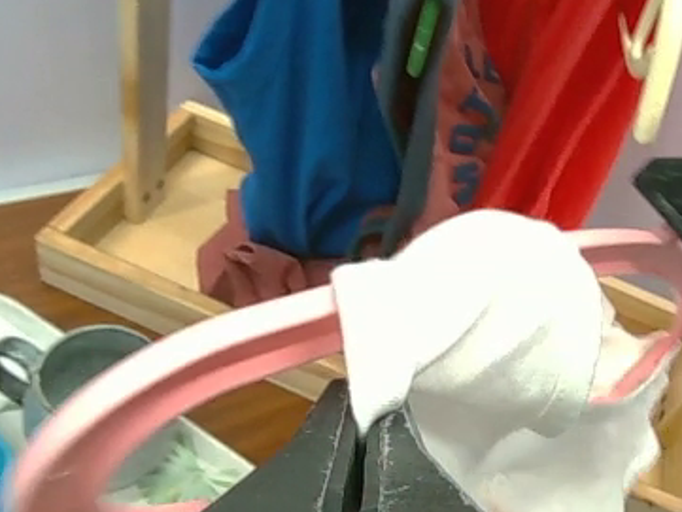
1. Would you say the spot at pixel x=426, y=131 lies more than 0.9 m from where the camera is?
No.
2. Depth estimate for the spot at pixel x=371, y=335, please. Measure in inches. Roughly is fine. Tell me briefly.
The spot at pixel x=371, y=335 is at a depth of 5 in.
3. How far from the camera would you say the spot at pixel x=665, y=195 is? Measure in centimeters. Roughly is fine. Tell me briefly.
The range from the camera to the spot at pixel x=665, y=195 is 25 cm.
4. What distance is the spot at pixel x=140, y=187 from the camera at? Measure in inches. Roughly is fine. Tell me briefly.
The z-distance from the camera to the spot at pixel x=140, y=187 is 27 in.
